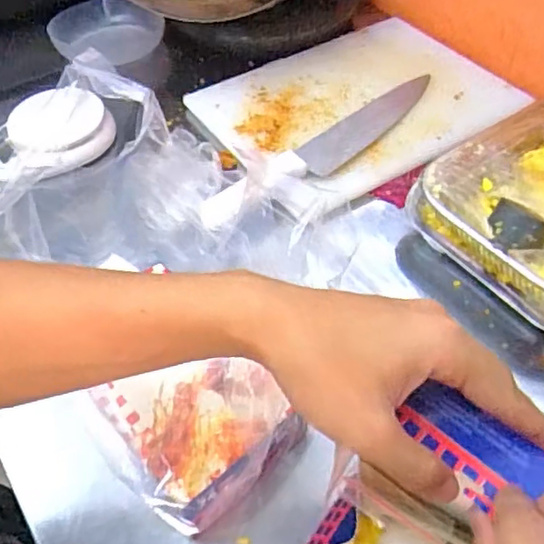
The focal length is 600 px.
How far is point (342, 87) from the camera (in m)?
0.716
